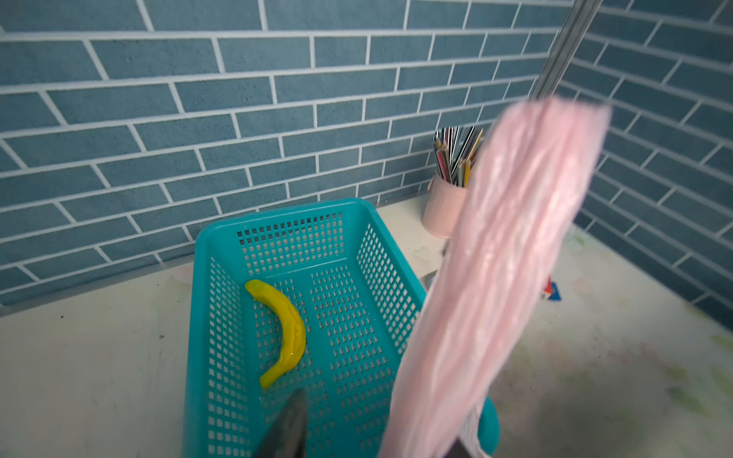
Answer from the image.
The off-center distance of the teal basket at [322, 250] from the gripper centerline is 5.7 cm to the left.
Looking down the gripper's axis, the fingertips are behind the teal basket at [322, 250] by 34.7 cm.
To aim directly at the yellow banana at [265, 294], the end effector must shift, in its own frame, down.
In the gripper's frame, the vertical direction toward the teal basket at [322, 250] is down.
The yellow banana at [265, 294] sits 32.5 cm from the gripper's fingertips.
